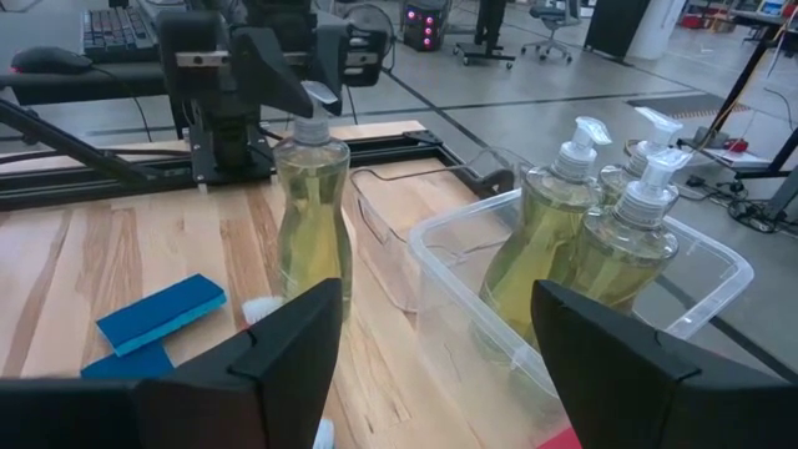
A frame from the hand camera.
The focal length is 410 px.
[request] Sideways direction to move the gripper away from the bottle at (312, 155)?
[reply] right
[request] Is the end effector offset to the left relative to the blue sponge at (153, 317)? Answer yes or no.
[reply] No.
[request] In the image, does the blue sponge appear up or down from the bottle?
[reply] down
